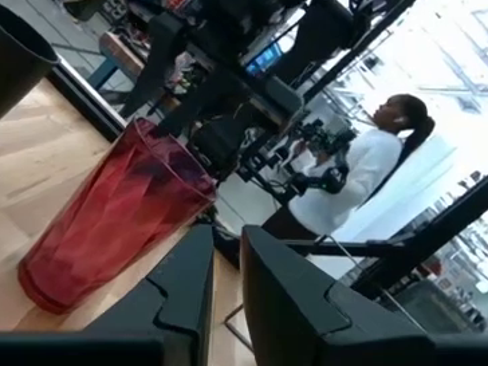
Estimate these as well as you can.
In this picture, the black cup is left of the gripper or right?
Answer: left
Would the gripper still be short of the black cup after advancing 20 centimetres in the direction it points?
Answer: yes
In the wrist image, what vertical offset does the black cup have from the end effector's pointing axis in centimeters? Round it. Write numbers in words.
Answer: three centimetres up
